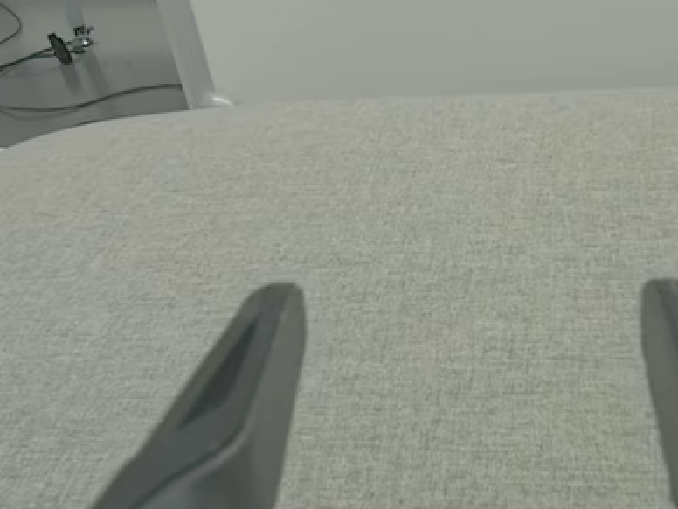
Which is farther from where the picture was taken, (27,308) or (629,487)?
(27,308)

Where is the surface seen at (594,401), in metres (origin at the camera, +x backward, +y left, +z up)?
(-0.231, -0.072, -0.041)

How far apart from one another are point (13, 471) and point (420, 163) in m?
0.194

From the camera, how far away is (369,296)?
0.289 metres

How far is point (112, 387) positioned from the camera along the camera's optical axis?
28.1cm

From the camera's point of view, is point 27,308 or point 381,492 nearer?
point 381,492

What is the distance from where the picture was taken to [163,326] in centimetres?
30.1

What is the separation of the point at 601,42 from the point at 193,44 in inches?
13.27

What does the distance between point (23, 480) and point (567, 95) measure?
29.1 cm

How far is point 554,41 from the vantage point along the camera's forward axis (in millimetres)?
633

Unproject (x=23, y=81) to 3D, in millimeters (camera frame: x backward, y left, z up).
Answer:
(-1579, 550, 309)

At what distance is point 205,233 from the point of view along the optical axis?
1.131ft

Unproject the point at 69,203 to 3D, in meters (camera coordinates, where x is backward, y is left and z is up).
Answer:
(-0.396, 0.118, 0.023)

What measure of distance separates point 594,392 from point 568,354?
17 mm

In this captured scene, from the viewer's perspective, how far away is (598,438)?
0.221 m

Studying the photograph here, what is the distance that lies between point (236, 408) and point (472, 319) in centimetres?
19.3

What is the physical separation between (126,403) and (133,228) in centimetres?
10.9

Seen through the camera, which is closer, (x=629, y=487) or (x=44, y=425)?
(x=629, y=487)

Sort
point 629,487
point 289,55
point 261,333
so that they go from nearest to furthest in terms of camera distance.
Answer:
point 261,333 < point 629,487 < point 289,55

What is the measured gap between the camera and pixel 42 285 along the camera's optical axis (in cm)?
34.2

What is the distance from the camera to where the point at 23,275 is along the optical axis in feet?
1.157

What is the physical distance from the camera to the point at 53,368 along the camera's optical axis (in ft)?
0.972

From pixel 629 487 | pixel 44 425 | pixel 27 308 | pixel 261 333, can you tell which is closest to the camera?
pixel 261 333
